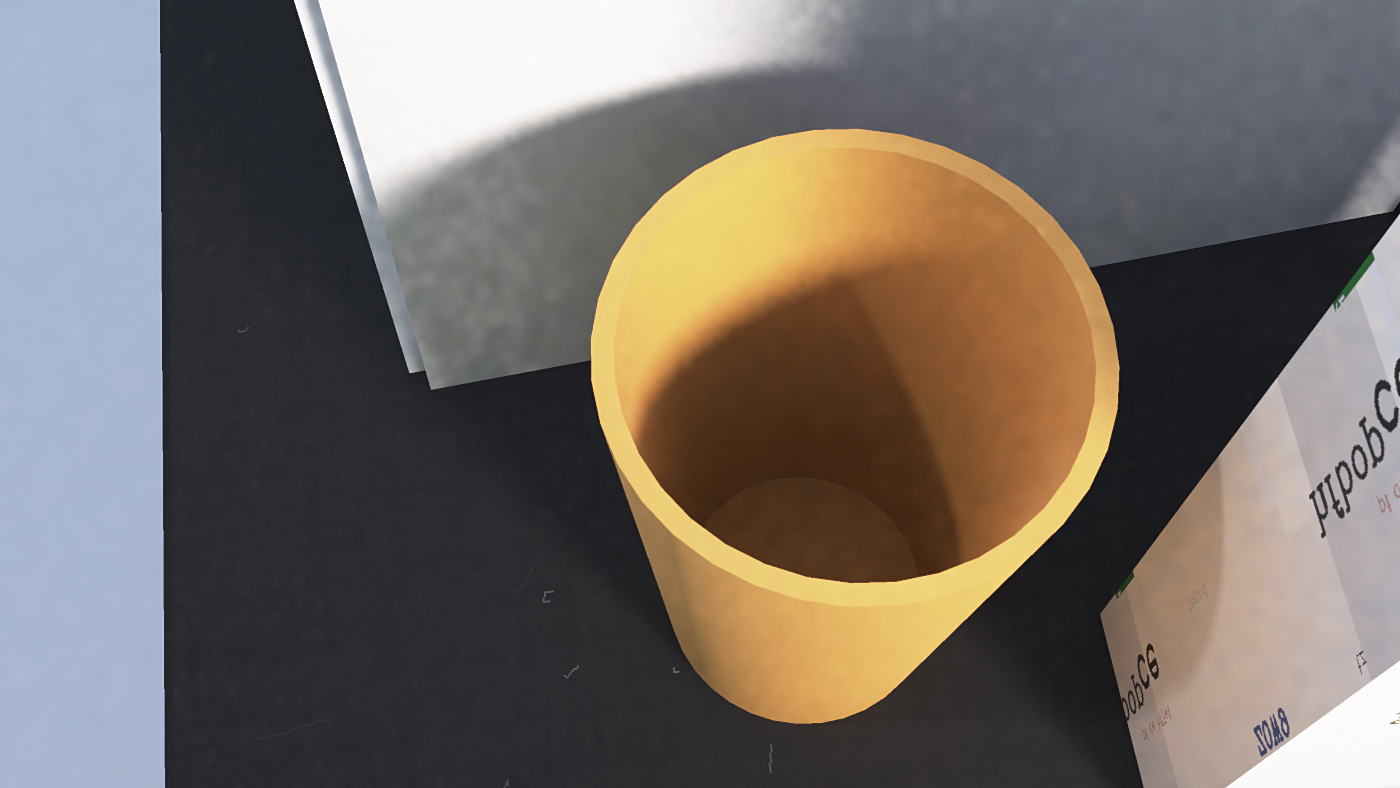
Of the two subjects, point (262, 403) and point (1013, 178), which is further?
point (262, 403)

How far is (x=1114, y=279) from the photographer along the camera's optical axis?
0.348m

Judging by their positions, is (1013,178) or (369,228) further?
(1013,178)

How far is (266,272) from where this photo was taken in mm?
345

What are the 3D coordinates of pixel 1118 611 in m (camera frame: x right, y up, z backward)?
(0.073, -0.038, -0.307)

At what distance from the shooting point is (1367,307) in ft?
0.653

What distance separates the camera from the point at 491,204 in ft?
0.918

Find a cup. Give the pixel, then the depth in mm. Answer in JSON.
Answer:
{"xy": [845, 406], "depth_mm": 301}

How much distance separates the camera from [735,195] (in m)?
0.244

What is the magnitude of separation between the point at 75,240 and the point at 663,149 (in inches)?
38.56

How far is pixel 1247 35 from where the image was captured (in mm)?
282

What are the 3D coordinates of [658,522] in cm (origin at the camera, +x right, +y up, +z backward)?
(-0.5, -1.6, -22.1)

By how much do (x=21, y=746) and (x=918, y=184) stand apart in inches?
36.19

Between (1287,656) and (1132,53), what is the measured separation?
0.100m

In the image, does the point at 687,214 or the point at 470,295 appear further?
the point at 470,295

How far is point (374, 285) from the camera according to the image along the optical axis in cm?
34.4

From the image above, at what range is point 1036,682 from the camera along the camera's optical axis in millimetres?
314

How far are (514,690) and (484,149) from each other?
10.0 cm
